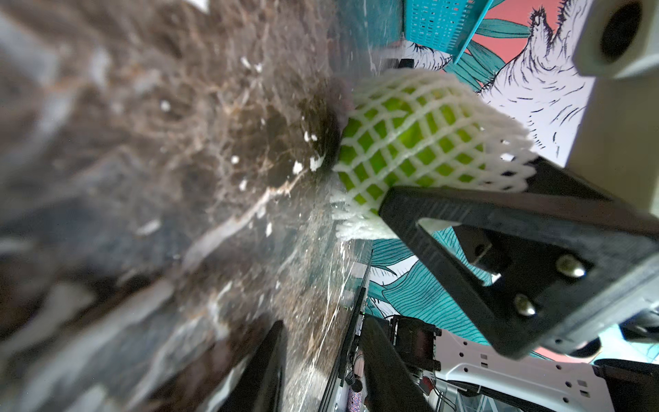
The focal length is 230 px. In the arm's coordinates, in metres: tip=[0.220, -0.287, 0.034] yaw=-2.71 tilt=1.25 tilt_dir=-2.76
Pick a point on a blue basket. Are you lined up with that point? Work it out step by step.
Blue basket: pixel (442, 23)
Spot straight below the gripper: (278, 315)
Offset right in the picture ~ 0.410 m
Offset up in the picture ~ 0.135 m
Picture right, in the arm's axes = (cos(yaw), sin(yaw)) = (cos(-2.71), sin(-2.71)) = (-0.908, -0.418)
Picture up, in the arm's axes = (-sin(yaw), cos(yaw)) = (0.418, -0.908)
Move = offset right * picture right + offset up * picture up = 0.410 * (-0.908, -0.418) + 0.135 * (0.418, -0.908) = (-0.316, -0.294) m
Target = tip + move = (0.220, -0.287) + (-0.316, -0.294) = (-0.096, -0.581) m
Distance to move = sqrt((-0.316)**2 + (-0.294)**2) = 0.432 m
Lined up (within 0.02 m)? 0.432 >= 0.02, so no
